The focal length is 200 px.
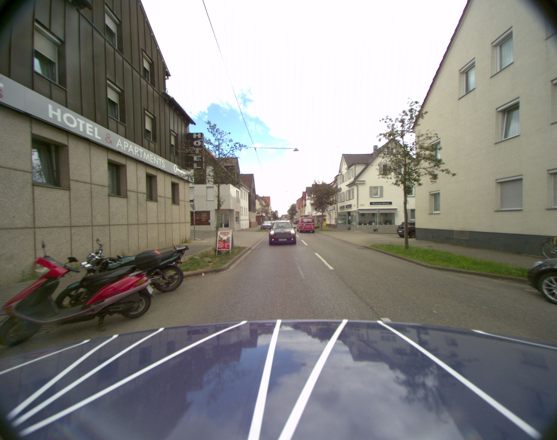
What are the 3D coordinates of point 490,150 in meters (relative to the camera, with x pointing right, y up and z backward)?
(9.26, 3.14, -8.61)

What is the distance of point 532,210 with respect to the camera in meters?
7.17

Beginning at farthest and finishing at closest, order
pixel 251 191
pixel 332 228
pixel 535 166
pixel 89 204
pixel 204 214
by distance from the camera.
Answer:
pixel 251 191, pixel 332 228, pixel 204 214, pixel 535 166, pixel 89 204

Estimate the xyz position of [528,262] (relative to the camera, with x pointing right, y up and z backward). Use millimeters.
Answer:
(8181, -1310, -6433)

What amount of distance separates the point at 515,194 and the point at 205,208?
25372 mm

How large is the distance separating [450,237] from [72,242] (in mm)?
16424

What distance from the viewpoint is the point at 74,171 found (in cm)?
607

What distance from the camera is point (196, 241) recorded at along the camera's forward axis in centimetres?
1600

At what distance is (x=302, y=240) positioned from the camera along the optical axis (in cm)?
1496

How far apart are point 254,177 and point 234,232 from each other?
914 inches

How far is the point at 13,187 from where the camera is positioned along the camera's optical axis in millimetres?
4692

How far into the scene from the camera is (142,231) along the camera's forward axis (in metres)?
8.96

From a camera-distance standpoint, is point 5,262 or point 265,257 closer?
point 5,262

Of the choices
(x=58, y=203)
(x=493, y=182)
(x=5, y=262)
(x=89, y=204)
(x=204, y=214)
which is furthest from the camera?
(x=204, y=214)

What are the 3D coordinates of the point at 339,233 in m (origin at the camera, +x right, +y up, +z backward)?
(6.45, -1.18, -21.11)

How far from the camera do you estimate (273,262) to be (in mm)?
7787

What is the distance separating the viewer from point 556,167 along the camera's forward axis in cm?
653

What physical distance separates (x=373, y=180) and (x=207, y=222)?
2168 cm

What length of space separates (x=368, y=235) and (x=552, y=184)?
438 inches

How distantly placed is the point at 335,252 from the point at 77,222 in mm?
9690

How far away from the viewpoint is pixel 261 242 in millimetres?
15365

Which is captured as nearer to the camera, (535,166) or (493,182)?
(535,166)

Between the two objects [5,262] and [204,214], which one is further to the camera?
[204,214]
